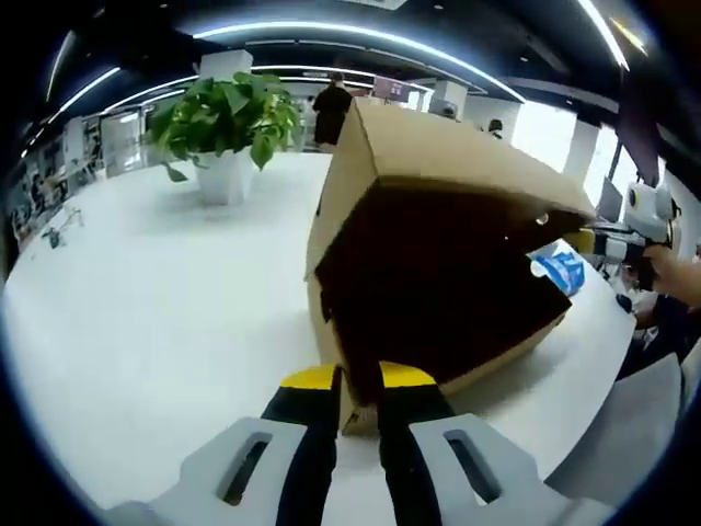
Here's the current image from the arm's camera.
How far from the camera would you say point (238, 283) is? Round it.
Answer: 28 cm.
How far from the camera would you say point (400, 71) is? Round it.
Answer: 464 cm.
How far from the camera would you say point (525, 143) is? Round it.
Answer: 383 cm.
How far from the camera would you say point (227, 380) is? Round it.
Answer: 17 cm.
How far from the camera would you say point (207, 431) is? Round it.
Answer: 13 cm.
